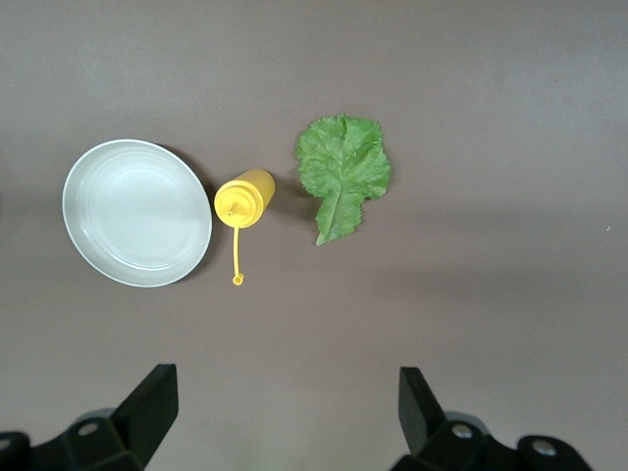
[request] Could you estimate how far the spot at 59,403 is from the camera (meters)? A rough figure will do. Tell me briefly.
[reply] About 0.61 m.
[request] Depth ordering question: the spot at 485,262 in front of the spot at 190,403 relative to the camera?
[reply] yes
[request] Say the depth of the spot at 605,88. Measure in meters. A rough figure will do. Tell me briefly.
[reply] Roughly 0.45 m from the viewpoint.
